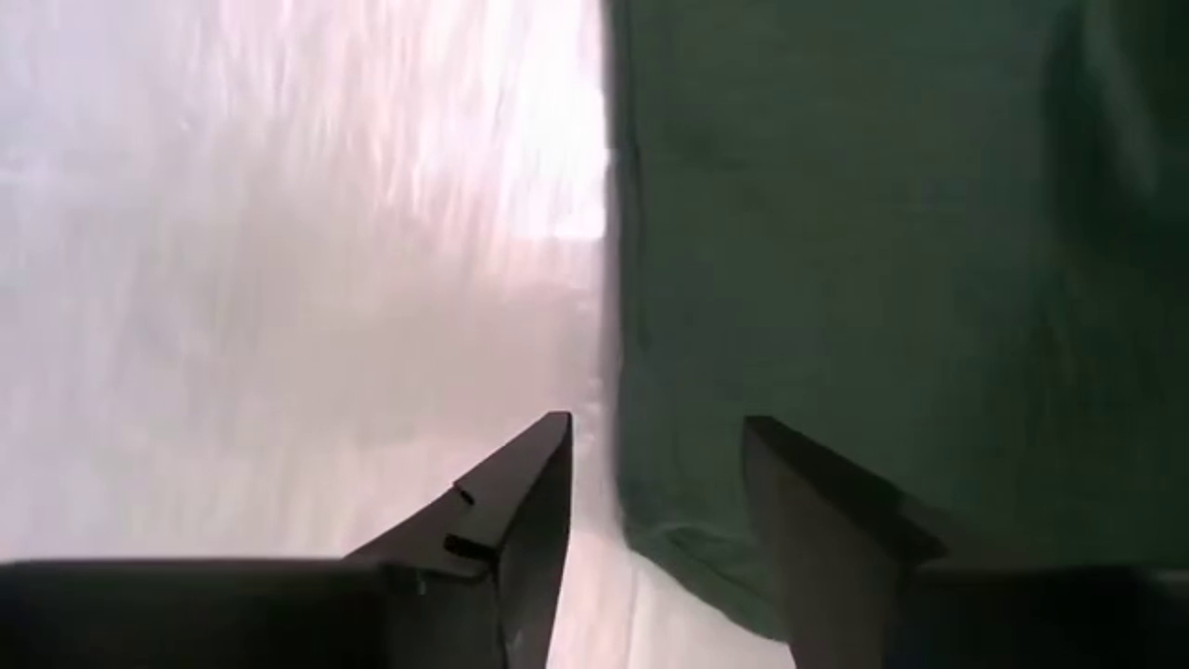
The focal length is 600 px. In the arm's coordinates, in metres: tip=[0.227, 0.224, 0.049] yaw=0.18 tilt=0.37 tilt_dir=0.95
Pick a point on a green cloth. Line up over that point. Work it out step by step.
Green cloth: pixel (868, 294)
Spot straight below the gripper: (581, 385)
Error right in the image ≈ 0.090 m
Error up in the image ≈ 0.024 m
Image right, in the arm's axes = (cos(yaw), sin(yaw)) = (cos(0.18), sin(0.18)) = (0.984, 0.179)
Image up, in the arm's axes = (-sin(yaw), cos(yaw)) = (-0.179, 0.984)
Move = error right × image right + error up × image up = 0.090 × (0.984, 0.179) + 0.024 × (-0.179, 0.984) = (0.084, 0.040) m
New position = tip + move = (0.227, 0.224) + (0.084, 0.040) = (0.311, 0.264) m
Length of the move = √(0.084² + 0.040²) = 0.093 m
Lined up already (within 0.02 m)? 0.093 ≥ 0.02, so no
